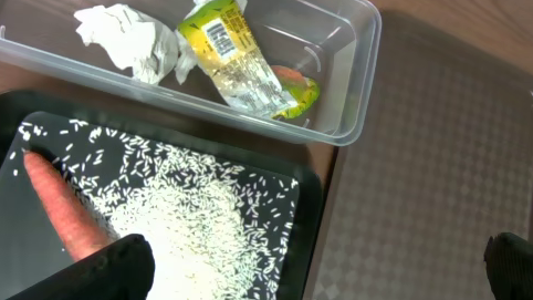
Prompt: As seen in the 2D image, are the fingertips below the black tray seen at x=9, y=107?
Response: yep

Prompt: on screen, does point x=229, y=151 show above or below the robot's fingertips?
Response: above

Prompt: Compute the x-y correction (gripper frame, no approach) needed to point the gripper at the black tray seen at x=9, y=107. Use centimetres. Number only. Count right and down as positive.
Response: (-25.4, 4.3)

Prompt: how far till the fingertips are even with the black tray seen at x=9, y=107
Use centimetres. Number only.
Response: 19.8

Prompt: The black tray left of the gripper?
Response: yep

